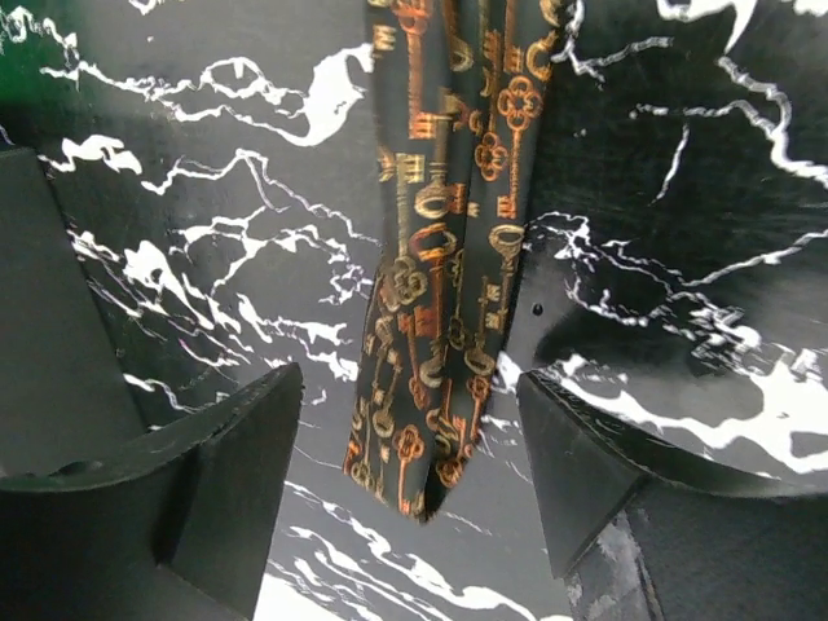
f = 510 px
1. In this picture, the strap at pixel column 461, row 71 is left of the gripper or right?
right
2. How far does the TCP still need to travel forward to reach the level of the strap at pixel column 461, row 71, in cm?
3 centimetres
